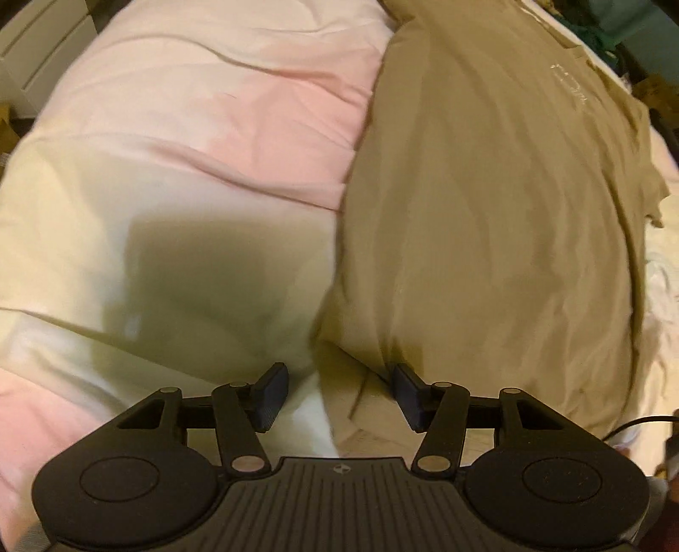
Query: Depth of pixel (x=161, y=511) from the viewer in cm? Just the number.
Result: 4.2
Query: How far would I have to move to get from pixel (x=150, y=512) to pixel (x=289, y=531) in a straight line in cm? Just the number.
Result: 2.7
Query: Please report the distance between the lens and pixel (x=420, y=533). (Unit: cm) Just the number.
Result: 4.3
Query: For the log: distance between pixel (x=161, y=511) and pixel (x=420, y=533) in cm? Just the number.
Result: 4.8
Query: Distance of pixel (x=289, y=531) from the lens in cm? Just the number.
Result: 4.4
Query: What's the z-distance of pixel (x=298, y=540) from the camera in cm? Just the number.
Result: 4.2
